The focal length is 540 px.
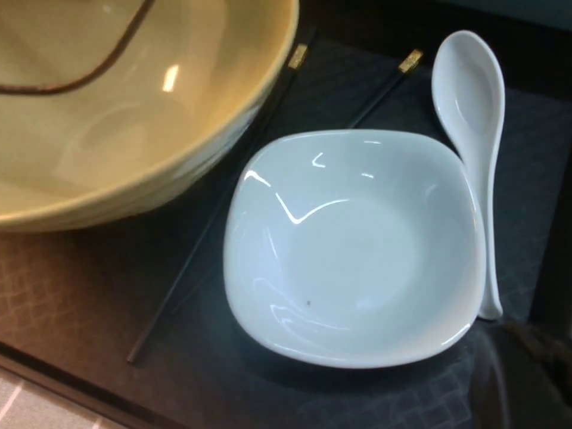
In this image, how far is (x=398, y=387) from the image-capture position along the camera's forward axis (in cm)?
27.4

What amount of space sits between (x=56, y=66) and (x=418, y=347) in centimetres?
28.6

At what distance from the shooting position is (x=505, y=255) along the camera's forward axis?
0.993ft

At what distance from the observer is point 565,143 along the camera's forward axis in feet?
1.099

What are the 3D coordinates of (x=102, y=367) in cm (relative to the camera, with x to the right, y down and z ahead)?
(-9.8, 8.2, 29.6)

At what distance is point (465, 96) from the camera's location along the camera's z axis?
0.345m

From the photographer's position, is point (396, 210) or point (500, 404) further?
point (396, 210)

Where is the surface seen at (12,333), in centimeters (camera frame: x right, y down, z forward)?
(-15.1, 6.6, 31.0)

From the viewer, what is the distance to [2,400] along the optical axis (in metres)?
0.294

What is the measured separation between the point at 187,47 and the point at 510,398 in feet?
1.067

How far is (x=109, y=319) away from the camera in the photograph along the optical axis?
0.309 meters

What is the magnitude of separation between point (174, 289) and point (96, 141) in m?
0.115

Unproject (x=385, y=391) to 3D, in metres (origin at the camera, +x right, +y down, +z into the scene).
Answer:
(0.051, 0.091, 0.274)

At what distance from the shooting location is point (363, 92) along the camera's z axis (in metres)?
0.369

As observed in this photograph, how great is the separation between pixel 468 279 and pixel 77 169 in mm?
239

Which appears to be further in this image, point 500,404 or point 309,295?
point 309,295

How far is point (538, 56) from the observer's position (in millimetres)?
368

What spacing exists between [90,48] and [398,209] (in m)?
0.228

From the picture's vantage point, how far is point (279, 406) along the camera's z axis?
0.277m

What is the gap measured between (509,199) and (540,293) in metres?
0.061

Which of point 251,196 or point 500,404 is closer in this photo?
point 500,404
